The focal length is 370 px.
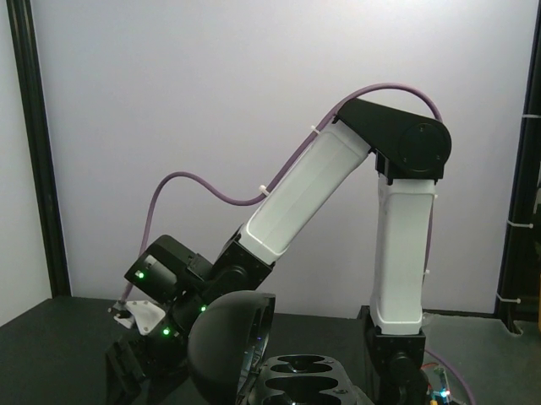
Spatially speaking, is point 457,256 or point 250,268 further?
point 457,256

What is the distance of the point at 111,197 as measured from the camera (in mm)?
868

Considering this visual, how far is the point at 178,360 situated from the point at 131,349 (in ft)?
0.189

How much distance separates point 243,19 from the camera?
73.2 centimetres

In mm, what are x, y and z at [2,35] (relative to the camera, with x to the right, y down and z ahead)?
(-530, -334, 773)

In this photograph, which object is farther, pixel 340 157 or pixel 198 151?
pixel 198 151

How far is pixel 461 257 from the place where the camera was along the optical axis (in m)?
0.737

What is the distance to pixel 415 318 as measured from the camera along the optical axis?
427mm

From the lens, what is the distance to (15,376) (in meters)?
0.615

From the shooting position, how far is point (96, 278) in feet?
3.014

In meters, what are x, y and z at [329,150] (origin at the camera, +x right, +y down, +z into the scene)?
(0.063, -0.056, 0.392)

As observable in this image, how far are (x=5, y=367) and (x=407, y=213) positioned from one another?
0.692 m

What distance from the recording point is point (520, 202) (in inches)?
26.28

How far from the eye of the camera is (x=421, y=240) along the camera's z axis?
1.333 ft

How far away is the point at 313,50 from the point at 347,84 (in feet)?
0.310

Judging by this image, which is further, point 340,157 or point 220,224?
point 220,224

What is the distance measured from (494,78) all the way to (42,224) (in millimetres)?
1011
